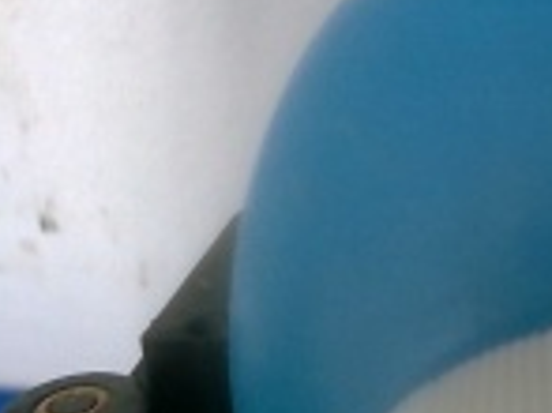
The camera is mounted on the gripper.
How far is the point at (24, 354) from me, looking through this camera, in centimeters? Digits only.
37.2
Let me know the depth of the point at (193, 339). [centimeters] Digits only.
9.7
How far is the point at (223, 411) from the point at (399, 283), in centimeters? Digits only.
3.1
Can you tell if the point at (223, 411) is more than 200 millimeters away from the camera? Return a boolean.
false
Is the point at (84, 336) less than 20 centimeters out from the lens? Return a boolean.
false
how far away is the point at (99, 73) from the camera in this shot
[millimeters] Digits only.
317
